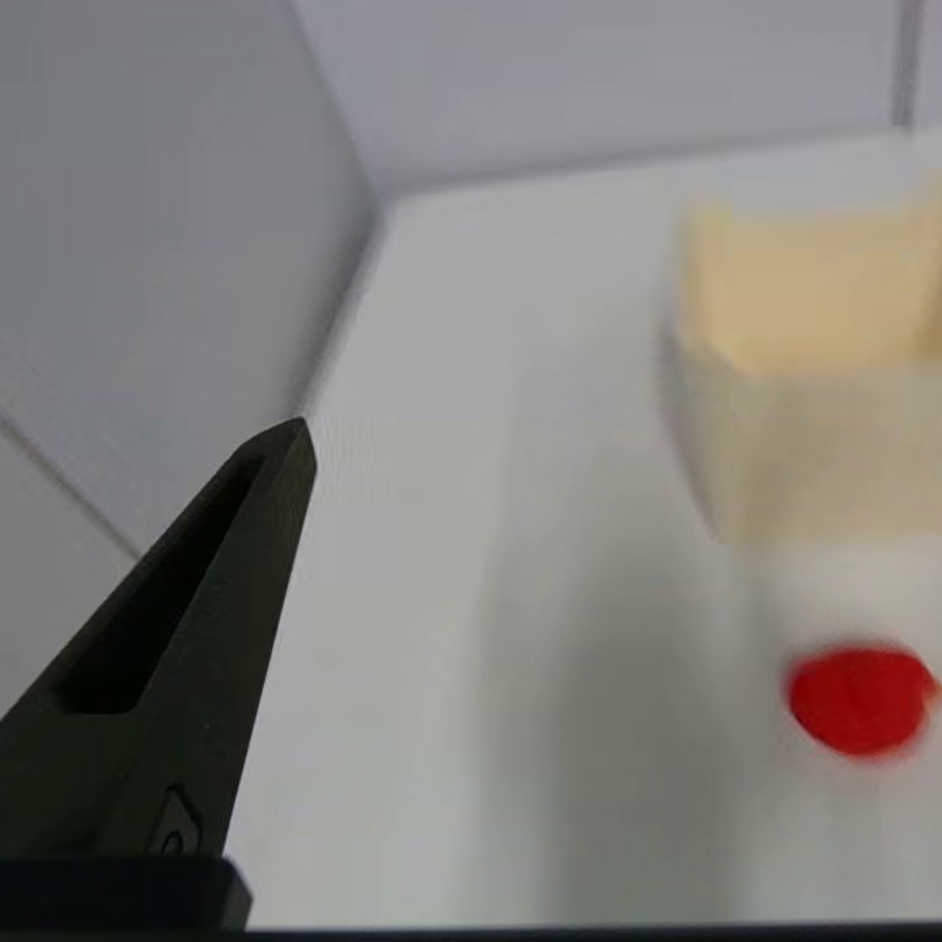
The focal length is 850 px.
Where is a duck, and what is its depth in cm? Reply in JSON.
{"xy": [862, 700], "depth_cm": 30.4}
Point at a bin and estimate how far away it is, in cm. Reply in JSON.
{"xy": [840, 353], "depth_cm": 38.5}
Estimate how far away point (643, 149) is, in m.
0.625
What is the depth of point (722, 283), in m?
0.366
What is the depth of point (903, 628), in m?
0.346
